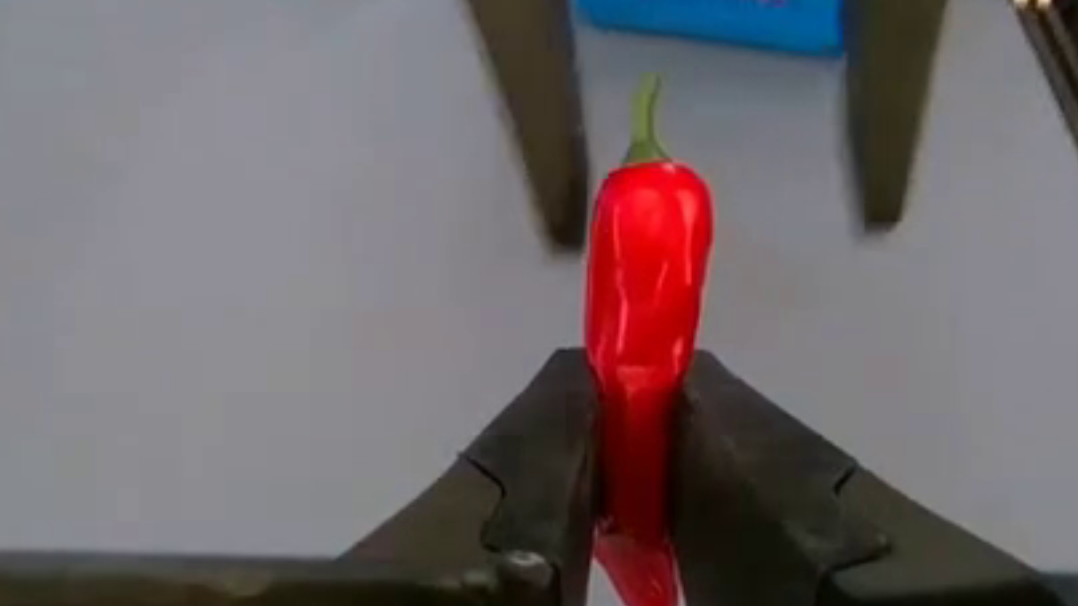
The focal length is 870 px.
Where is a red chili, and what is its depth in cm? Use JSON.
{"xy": [649, 273], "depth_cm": 9.5}
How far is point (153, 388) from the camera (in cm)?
30.2
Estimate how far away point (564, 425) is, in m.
0.081
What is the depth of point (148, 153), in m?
0.352
